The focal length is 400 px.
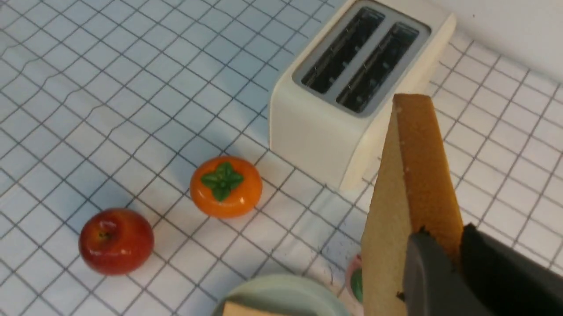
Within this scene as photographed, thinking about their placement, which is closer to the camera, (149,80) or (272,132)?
(272,132)

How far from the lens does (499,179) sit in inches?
21.25

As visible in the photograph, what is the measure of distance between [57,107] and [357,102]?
1.507 feet

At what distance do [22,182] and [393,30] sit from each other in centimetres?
51.7

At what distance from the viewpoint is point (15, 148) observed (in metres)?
0.568

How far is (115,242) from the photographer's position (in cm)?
43.2

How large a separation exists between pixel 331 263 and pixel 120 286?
0.850 feet

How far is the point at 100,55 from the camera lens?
633 mm

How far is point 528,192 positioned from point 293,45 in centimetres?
39.8

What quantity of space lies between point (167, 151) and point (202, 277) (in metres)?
0.182

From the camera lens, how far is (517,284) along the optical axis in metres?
0.084

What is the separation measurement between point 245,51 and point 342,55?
0.252 m

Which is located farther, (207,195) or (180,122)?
(180,122)

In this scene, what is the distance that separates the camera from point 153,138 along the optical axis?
56.6cm

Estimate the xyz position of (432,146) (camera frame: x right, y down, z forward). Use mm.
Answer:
(53, -7, 149)

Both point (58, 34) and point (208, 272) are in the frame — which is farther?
point (58, 34)

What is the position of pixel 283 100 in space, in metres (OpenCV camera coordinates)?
(-0.006, -0.065, 0.399)

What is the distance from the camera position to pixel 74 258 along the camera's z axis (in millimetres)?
502

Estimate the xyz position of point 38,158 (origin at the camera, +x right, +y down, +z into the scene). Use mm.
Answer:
(-351, -10, 560)

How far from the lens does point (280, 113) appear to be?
42.0 cm

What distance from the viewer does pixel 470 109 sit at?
1.920ft
